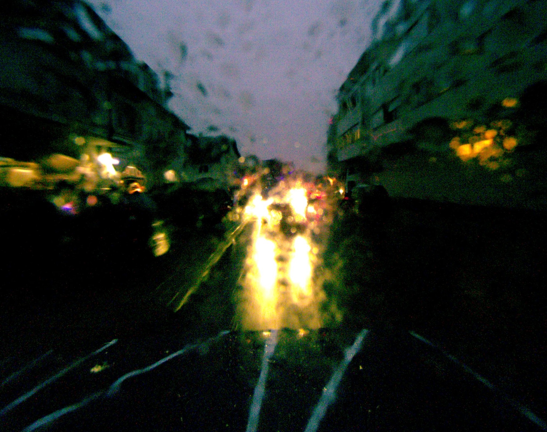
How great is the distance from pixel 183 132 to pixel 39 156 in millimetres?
16180

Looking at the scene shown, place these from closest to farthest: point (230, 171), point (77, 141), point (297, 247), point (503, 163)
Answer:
point (297, 247)
point (503, 163)
point (77, 141)
point (230, 171)

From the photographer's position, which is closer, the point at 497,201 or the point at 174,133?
the point at 497,201

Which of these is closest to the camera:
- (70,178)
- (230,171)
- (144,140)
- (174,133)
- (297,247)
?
(297,247)

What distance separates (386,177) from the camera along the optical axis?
18.3 meters

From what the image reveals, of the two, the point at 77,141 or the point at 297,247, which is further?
the point at 77,141

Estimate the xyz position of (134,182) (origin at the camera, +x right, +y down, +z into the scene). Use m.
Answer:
(-9.15, -2.20, 17.51)

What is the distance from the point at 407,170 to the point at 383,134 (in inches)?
109

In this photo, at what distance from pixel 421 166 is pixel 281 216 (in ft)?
26.5

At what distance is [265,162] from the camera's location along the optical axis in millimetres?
65925

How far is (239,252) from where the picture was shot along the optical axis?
24.7 feet

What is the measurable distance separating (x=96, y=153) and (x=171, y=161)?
7.30 meters

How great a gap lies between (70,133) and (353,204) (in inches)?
487

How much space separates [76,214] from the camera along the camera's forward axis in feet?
13.8

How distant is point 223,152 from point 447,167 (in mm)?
32415

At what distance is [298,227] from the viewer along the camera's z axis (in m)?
11.6

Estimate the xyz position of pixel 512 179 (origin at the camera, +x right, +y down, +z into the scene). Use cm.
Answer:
(767, -118, 854)

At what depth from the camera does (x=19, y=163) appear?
837 centimetres

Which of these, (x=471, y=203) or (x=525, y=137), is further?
(x=471, y=203)

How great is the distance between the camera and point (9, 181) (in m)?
8.57

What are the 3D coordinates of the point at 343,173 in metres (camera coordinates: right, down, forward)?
(8.85, -5.47, 34.00)

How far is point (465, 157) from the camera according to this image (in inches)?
421

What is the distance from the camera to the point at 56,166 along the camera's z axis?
387 inches
